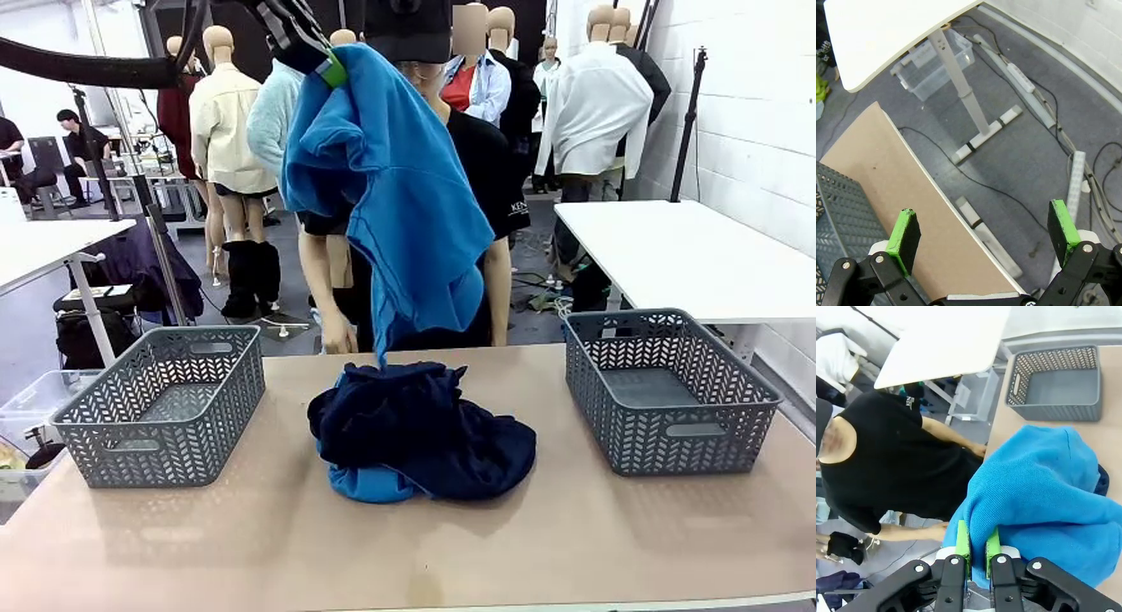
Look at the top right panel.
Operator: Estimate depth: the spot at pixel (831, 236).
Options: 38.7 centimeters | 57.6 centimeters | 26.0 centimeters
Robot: 38.7 centimeters
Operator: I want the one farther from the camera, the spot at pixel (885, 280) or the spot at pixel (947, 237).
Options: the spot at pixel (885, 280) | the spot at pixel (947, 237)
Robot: the spot at pixel (947, 237)
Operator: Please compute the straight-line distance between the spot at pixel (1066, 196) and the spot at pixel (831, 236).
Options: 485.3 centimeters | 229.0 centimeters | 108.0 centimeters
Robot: 108.0 centimeters
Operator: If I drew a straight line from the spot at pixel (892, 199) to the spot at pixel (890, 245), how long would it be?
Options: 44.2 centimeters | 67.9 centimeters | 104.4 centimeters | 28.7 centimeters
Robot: 28.7 centimeters
